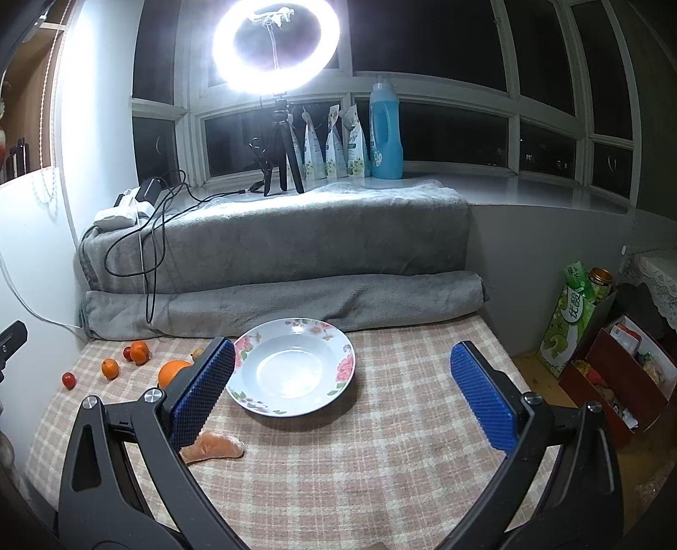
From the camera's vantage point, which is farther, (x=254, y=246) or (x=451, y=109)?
(x=451, y=109)

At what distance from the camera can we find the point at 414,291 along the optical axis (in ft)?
1.362

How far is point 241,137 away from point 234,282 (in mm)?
901

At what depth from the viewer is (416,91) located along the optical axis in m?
0.914

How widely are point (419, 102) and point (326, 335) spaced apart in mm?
1093

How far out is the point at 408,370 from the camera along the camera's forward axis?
0.335 metres

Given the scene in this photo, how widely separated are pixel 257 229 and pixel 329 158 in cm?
43.2

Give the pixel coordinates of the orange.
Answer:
(172, 371)

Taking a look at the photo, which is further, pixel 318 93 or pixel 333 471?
pixel 318 93

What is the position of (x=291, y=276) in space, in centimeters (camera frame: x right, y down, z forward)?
(-8.3, 1.4, 43.3)

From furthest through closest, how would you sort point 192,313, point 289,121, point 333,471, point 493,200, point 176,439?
point 289,121 → point 493,200 → point 192,313 → point 333,471 → point 176,439

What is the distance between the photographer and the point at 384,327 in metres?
0.421

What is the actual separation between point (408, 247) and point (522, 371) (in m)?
0.512

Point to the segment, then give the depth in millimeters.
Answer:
(214, 447), 215 millimeters

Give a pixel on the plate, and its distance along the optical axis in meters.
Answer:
(292, 372), 0.341 meters

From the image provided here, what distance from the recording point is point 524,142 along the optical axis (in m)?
1.047

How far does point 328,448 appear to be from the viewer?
0.236 metres

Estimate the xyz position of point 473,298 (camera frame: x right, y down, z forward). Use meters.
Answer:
(0.225, 0.053, 0.400)

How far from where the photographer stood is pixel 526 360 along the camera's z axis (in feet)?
1.874

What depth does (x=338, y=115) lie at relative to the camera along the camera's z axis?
663mm
